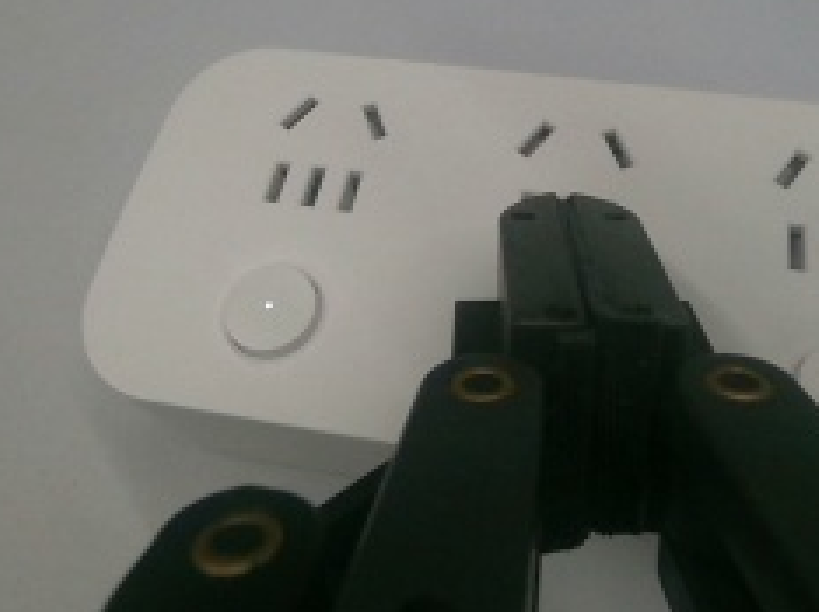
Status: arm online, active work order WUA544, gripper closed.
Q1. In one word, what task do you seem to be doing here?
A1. Pressing

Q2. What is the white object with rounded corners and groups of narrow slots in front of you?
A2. It is a power strip.

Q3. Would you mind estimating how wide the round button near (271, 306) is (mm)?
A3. 15 mm

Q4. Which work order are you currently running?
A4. Work order WUA544

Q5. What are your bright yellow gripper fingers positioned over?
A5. The fingers are black, not yellow.

